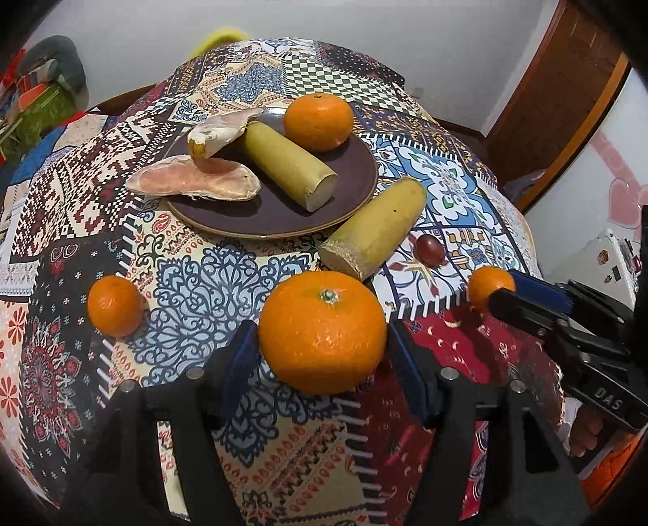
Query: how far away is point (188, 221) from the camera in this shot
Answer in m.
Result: approximately 0.148 m
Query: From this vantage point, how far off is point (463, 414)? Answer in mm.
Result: approximately 53 mm
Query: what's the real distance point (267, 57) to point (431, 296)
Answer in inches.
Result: approximately 19.4 in
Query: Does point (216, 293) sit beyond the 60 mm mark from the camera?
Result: yes
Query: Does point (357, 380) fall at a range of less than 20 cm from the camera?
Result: yes
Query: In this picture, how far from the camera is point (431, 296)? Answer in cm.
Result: approximately 16.6 cm
